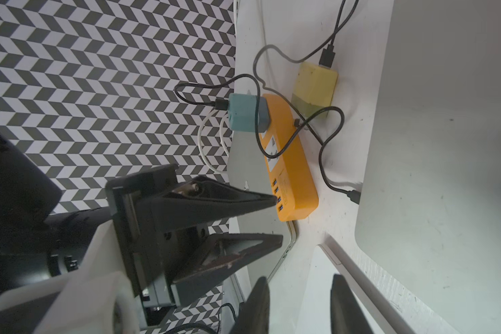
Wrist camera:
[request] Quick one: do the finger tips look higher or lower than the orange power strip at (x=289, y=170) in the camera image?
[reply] Lower
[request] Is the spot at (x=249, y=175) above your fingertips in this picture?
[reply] Yes
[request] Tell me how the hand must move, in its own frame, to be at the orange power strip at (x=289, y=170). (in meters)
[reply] Right 0.010 m, then down 0.039 m, then forward 0.154 m
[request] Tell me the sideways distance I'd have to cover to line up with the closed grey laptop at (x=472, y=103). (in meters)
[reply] Right 0.092 m
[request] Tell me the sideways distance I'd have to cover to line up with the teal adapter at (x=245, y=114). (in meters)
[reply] Left 0.041 m
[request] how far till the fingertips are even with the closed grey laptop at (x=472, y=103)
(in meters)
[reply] About 0.046 m
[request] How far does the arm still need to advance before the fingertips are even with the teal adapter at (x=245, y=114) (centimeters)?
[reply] About 19.9 cm
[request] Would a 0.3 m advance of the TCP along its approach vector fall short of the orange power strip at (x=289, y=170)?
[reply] No
